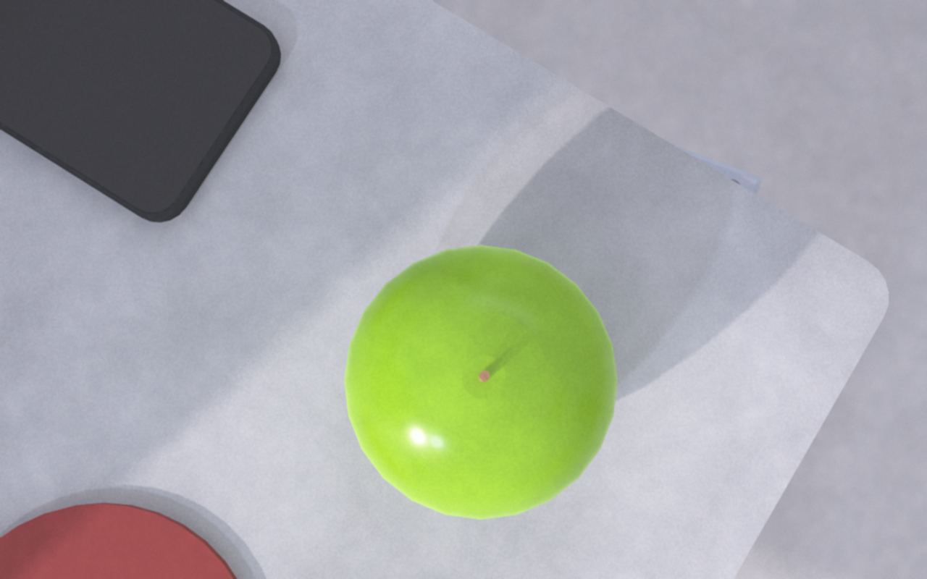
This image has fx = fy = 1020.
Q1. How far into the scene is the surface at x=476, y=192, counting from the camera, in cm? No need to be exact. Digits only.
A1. 33

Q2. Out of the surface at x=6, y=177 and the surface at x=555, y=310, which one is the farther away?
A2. surface at x=6, y=177

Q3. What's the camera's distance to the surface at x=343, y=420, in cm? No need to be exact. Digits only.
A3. 32

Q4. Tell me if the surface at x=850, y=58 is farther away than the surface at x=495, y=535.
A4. yes

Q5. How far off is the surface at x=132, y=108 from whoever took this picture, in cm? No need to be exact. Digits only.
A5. 32

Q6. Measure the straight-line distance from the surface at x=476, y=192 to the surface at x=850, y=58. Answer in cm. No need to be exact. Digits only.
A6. 78

